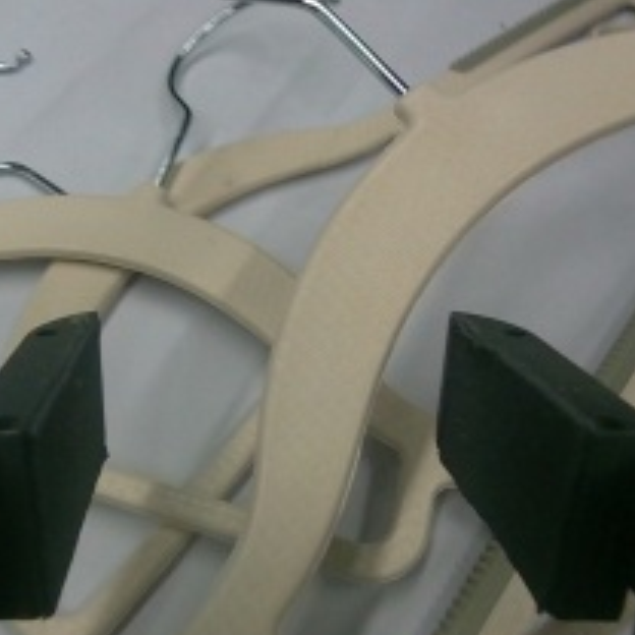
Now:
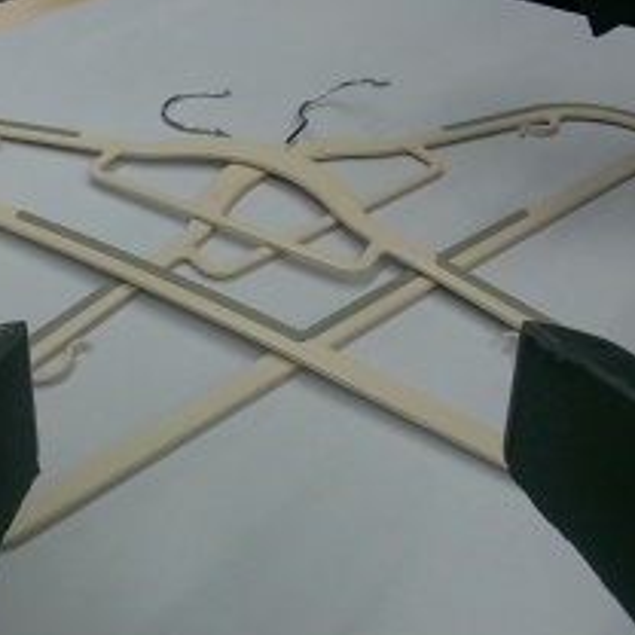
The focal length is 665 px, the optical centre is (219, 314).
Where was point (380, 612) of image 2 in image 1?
out of view
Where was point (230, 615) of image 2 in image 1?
out of view
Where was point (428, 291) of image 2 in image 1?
hidden
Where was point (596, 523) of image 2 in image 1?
on the gripper
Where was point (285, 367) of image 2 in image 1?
out of view
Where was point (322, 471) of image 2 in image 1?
out of view
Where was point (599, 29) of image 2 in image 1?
moved
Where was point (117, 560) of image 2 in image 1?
out of view
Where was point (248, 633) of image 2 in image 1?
out of view
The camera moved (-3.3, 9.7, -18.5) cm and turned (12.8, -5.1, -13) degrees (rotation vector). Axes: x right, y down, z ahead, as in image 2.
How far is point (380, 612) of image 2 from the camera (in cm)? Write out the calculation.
In image 1: out of view, so can't triangulate
Estimated depth ~ 19.0 cm
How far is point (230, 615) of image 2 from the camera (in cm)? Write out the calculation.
In image 1: out of view, so can't triangulate
Estimated depth ~ 18.9 cm
